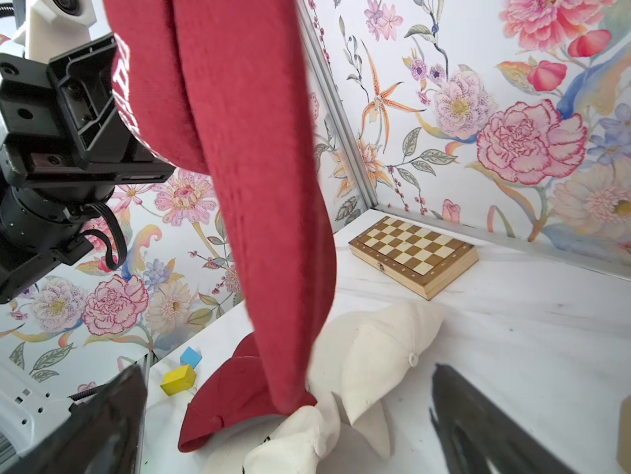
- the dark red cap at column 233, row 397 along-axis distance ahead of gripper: 192 mm
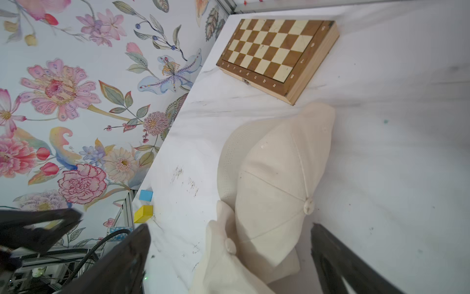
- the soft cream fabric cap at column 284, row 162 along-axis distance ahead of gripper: 79 mm
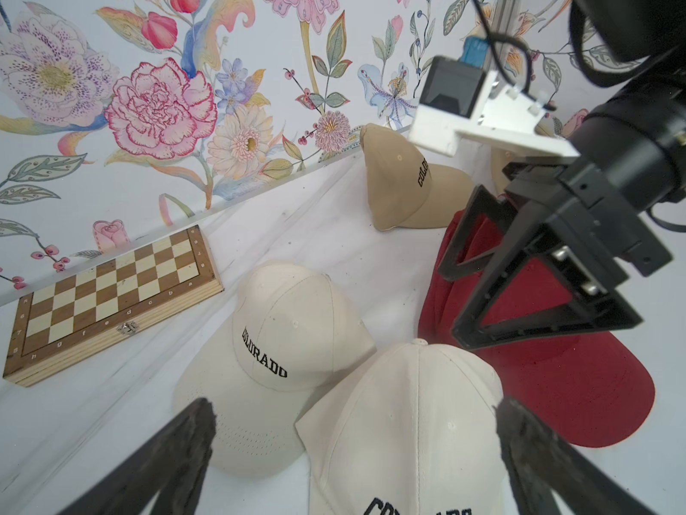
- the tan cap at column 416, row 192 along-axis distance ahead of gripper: 397 mm
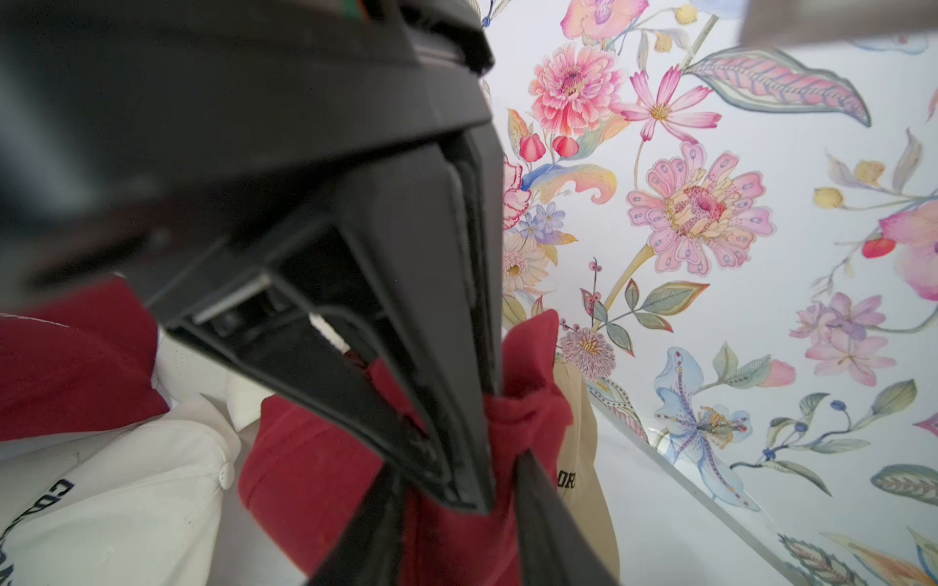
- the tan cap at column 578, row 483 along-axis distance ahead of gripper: 163 mm
